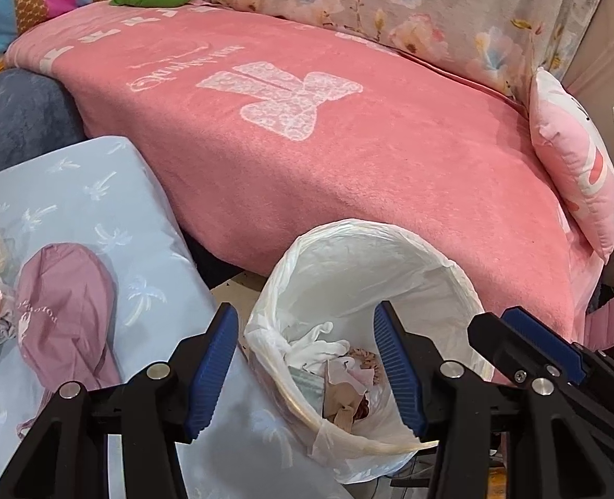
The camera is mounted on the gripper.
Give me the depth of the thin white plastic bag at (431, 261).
14.1 inches
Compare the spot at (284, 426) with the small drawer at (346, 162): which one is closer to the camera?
Not in this picture
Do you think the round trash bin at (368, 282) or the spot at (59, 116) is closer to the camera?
The round trash bin at (368, 282)
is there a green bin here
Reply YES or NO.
NO
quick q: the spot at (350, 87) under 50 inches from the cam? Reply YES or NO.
YES
